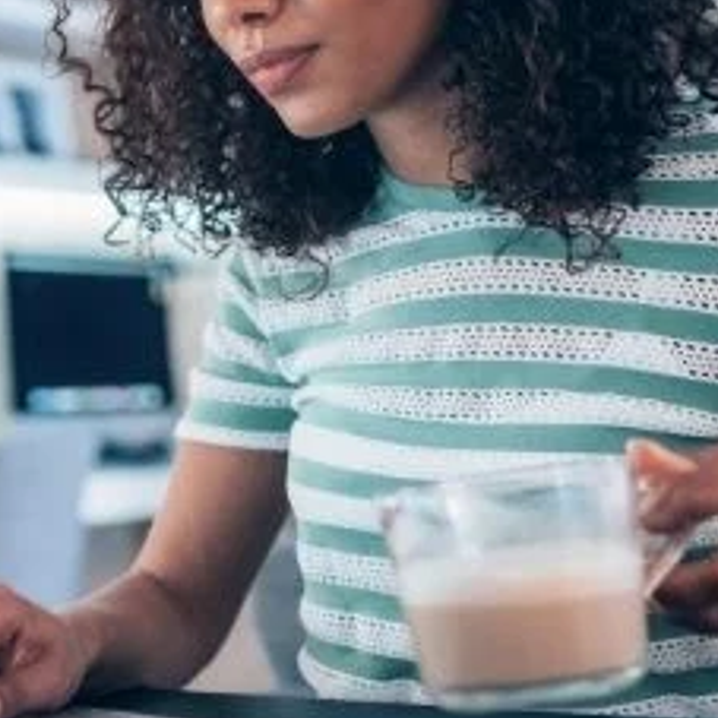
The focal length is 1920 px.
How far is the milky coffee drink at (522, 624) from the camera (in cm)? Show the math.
Edges: (410, 637), (646, 610)
True span ≈ 9.4 cm
Span in the image = sqrt((646 - 410)^2 + (637 - 610)^2) = 238 px
Depth = focal length * true span / span in the image = 1920 * 9.4 / 238 = 75.8 cm
